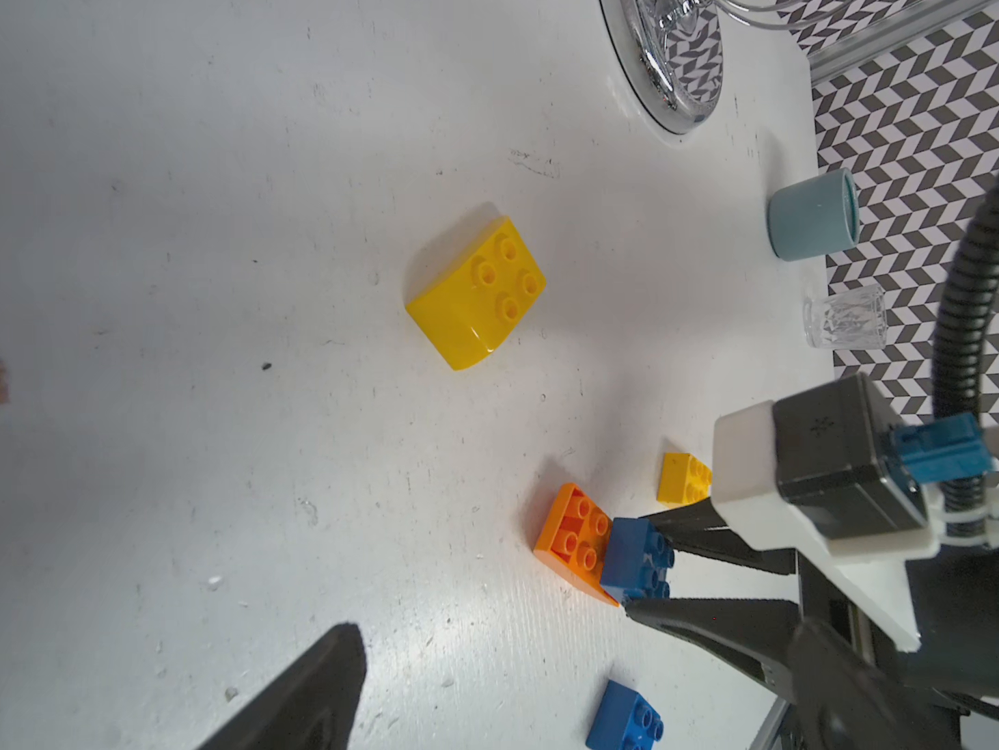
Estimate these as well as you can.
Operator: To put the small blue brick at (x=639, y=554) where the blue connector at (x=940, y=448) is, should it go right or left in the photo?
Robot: right
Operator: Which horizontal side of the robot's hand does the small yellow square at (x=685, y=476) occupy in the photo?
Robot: right
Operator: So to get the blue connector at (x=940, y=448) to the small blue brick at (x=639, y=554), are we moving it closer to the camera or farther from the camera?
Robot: farther
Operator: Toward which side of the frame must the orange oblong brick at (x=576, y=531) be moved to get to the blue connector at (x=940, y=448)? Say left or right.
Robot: right
